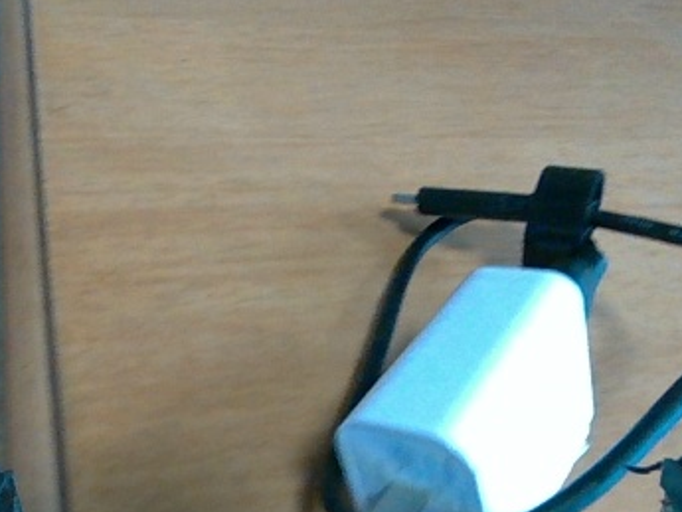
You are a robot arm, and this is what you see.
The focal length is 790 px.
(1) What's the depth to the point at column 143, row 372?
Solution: Its depth is about 0.154 m.
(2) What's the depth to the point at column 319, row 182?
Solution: Its depth is about 0.210 m.
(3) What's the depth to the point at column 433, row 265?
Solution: Its depth is about 0.197 m.
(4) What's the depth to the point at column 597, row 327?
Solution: Its depth is about 0.195 m.
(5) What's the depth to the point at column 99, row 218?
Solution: Its depth is about 0.182 m.
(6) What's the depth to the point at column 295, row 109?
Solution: Its depth is about 0.232 m.
